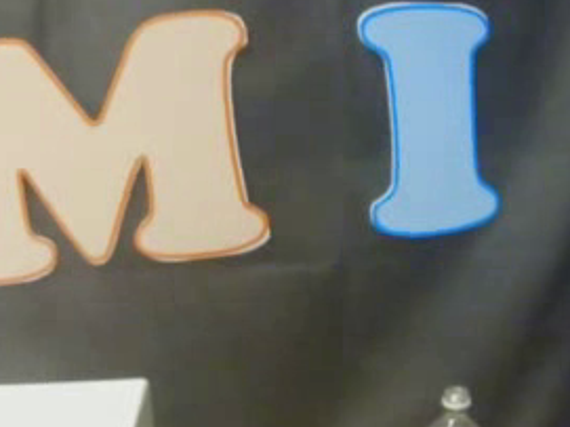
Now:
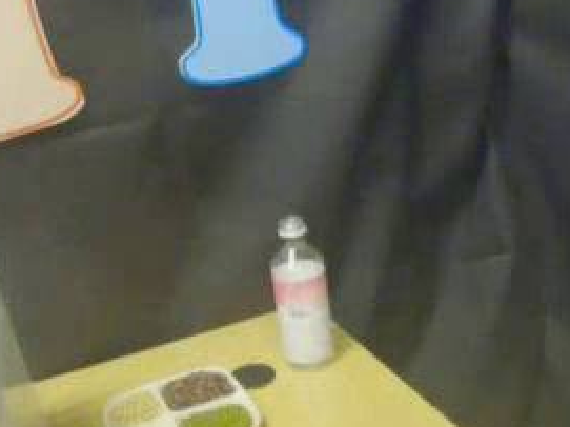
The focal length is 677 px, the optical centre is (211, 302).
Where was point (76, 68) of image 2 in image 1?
[267, 199]
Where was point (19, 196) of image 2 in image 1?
[190, 316]
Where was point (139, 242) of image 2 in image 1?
[303, 381]
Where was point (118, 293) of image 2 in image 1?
[271, 426]
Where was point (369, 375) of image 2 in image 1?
out of view
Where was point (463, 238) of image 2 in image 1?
out of view
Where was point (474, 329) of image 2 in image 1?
out of view
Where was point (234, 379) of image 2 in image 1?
out of view
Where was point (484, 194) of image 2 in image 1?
out of view
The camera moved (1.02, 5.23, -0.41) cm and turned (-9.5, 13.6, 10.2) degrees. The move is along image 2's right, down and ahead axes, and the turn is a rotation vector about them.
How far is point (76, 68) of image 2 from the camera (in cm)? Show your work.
Match in image 1: (267, 199)
Lens distortion: too large to triangulate
Estimated depth ≈ 71.8 cm
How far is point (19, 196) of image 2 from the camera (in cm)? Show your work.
Match in image 1: (190, 316)
Lens distortion: too large to triangulate
Estimated depth ≈ 76.7 cm
